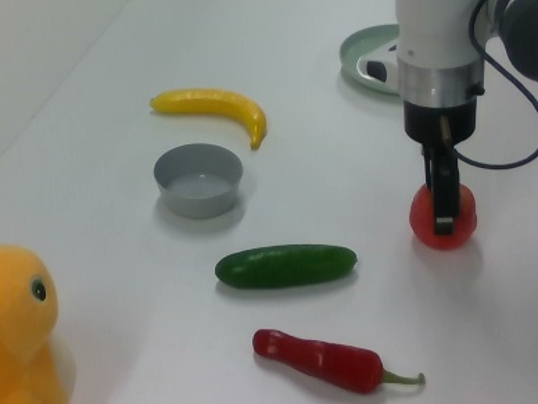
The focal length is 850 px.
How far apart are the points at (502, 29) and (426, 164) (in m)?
0.202
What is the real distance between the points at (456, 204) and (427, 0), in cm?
23.4
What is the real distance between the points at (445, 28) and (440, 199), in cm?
19.5
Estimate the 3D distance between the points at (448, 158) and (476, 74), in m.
0.104
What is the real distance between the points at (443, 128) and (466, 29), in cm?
11.8
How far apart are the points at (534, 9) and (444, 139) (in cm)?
20.0
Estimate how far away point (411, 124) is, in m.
0.924
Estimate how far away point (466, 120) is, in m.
0.900
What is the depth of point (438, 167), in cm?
92.9
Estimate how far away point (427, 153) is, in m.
0.948
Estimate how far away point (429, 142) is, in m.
0.917
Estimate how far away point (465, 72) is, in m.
0.855
